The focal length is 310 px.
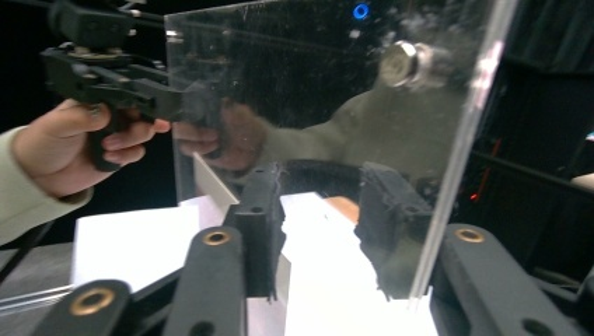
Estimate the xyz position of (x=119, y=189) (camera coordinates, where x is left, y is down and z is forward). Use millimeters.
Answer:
(752, 94, 1290)

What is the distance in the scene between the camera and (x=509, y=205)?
5.395ft

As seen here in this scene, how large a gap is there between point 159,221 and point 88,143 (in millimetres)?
273

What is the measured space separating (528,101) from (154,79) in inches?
76.46

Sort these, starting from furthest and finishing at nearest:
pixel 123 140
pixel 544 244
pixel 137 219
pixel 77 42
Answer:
pixel 544 244
pixel 137 219
pixel 123 140
pixel 77 42

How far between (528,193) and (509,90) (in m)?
0.584

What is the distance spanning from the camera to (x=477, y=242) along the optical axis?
0.066 meters

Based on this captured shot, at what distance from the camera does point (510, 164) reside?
103.0 centimetres

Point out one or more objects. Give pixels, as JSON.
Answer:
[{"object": "panel", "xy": [315, 105]}]

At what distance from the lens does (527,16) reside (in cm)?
153.2

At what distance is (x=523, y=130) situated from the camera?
1.619 meters

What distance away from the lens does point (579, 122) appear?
4.312ft

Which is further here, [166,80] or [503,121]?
[503,121]

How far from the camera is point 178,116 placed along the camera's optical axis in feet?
0.740

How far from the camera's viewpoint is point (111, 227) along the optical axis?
1.645 ft

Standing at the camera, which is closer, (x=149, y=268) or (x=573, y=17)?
(x=149, y=268)

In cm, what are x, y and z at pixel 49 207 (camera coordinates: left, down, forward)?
(25.9, 4.2, 31.7)

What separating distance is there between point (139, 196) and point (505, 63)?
195.5 centimetres
